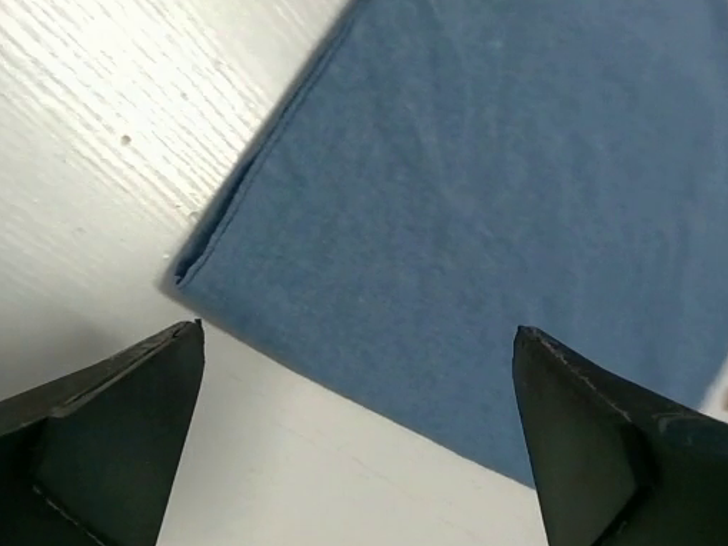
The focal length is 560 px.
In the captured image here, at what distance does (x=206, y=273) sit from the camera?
209 millimetres

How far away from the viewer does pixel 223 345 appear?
0.218 metres

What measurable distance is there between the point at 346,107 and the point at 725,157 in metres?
0.368

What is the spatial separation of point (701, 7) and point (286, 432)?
0.397m

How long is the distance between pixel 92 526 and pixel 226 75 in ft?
0.511

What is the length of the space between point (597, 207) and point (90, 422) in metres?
0.326

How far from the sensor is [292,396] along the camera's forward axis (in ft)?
0.789

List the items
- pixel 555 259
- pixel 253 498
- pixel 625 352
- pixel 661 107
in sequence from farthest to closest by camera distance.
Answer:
pixel 625 352 → pixel 661 107 → pixel 555 259 → pixel 253 498

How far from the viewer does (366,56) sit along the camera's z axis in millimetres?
231

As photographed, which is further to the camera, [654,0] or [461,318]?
[654,0]

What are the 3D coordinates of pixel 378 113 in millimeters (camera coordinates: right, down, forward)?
(6, -68, 240)

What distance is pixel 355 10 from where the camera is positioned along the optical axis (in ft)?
0.743

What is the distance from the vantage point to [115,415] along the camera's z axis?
10.3cm

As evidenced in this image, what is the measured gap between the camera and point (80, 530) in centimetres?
9.1

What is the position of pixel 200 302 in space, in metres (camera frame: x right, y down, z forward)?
(-0.060, 0.011, 0.209)

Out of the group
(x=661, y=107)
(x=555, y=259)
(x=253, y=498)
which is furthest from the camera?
(x=661, y=107)

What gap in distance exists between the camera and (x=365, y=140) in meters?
0.239

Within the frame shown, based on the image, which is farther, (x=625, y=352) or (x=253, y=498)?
(x=625, y=352)

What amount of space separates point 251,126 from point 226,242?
1.74 inches

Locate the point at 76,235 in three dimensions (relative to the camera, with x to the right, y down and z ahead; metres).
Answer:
(-0.092, -0.012, 0.181)

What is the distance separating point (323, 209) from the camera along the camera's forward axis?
0.762ft

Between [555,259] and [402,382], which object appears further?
[555,259]

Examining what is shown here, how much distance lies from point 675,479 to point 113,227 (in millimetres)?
176
